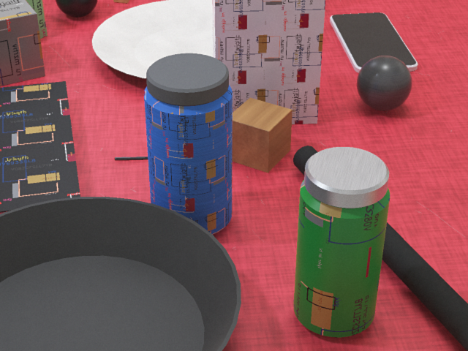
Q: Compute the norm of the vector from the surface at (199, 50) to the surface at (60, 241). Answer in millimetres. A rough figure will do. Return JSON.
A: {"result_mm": 392}
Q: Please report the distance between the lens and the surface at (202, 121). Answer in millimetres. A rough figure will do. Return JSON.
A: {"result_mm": 668}
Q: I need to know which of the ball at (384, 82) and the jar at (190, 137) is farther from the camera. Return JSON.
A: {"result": "ball"}
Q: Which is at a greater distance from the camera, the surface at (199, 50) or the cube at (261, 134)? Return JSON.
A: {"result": "surface at (199, 50)"}
